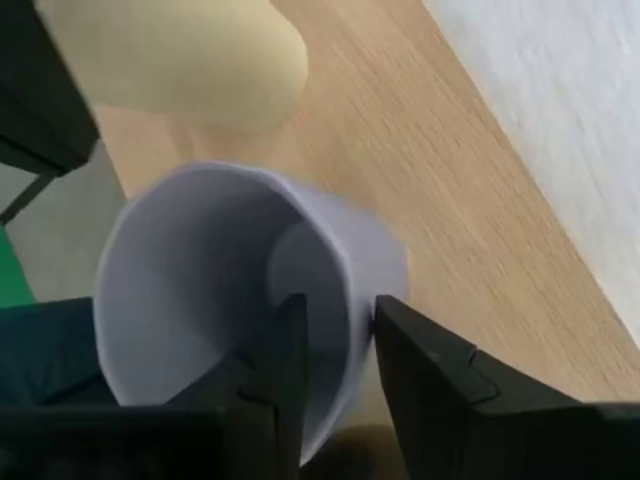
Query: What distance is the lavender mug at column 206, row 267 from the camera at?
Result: ~161 mm
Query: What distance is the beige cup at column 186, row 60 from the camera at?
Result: ~138 mm
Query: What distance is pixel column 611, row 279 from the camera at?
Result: ~290 mm
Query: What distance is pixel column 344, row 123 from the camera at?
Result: ~204 mm
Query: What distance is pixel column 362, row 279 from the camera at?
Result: ~110 mm
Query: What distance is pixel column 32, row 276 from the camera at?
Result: ~1757 mm
